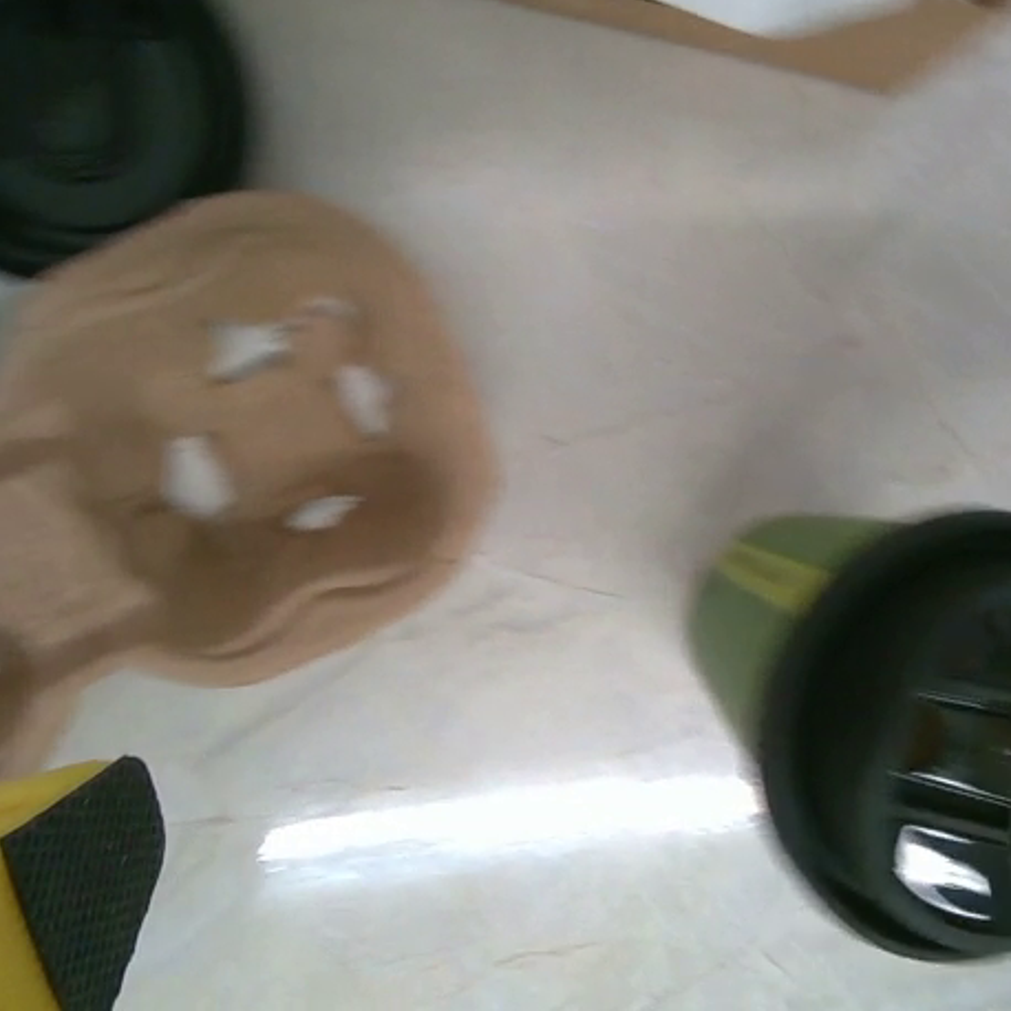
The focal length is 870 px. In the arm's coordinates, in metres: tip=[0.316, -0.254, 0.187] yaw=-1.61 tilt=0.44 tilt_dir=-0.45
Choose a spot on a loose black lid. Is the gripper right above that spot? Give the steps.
Loose black lid: at (58, 96)
Going straight down, the gripper lands at: (477, 573)
Error right in the picture ≈ -0.104 m
Error up in the picture ≈ 0.126 m
Picture right, in the arm's axes = (cos(yaw), sin(yaw)) = (cos(-1.61), sin(-1.61)) = (-0.039, -0.999)
Picture up, in the arm's axes = (-sin(yaw), cos(yaw)) = (0.999, -0.039)
Move = error right × picture right + error up × picture up = -0.104 × (-0.039, -0.999) + 0.126 × (0.999, -0.039) = (0.130, 0.099) m
Target = tip + move = (0.316, -0.254) + (0.130, 0.099) = (0.446, -0.155) m
Distance to move = √(0.130² + 0.099²) = 0.163 m
Lined up (within 0.02 m)? 0.163 ≥ 0.02, so no
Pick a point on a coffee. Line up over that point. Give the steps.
Coffee: at (923, 703)
Going straight down, the gripper lands at: (477, 573)
Error right in the picture ≈ 0.069 m
Error up in the picture ≈ -0.007 m
Picture right, in the arm's axes = (cos(yaw), sin(yaw)) = (cos(-1.61), sin(-1.61)) = (-0.039, -0.999)
Picture up, in the arm's axes = (-sin(yaw), cos(yaw)) = (0.999, -0.039)
Move = error right × picture right + error up × picture up = 0.069 × (-0.039, -0.999) + (-0.007) × (0.999, -0.039) = (-0.010, -0.069) m
Target = tip + move = (0.316, -0.254) + (-0.010, -0.069) = (0.306, -0.323) m
Distance to move = √((-0.010)² + (-0.069)²) = 0.070 m
Lined up to begin with (within 0.02 m)? 0.070 ≥ 0.02, so no
